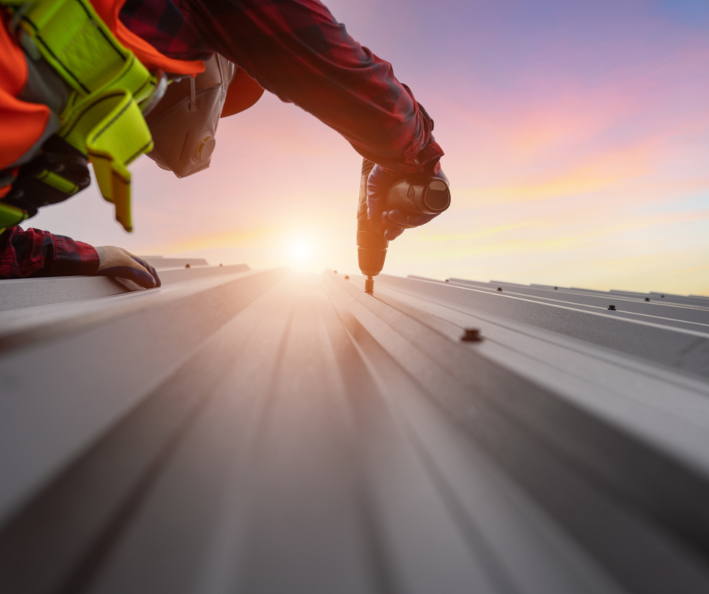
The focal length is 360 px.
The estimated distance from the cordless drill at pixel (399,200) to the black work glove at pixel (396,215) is 1.3 inches.
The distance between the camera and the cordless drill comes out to 21.5 inches.
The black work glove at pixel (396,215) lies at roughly 22.6 inches from the camera.
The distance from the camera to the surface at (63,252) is 20.4 inches.
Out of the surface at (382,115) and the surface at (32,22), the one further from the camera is the surface at (382,115).
